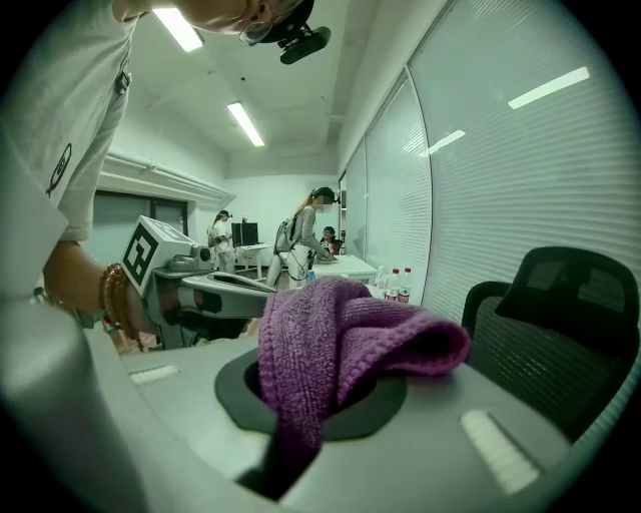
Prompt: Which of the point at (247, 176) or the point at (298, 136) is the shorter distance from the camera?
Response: point at (298, 136)

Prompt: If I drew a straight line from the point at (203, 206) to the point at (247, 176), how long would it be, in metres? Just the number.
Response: 1.48

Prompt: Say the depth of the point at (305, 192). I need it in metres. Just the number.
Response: 3.98

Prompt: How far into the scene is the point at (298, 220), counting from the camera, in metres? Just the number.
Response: 1.49

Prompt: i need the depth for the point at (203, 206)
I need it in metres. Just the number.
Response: 3.31

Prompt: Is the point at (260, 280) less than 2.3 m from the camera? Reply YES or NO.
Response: NO

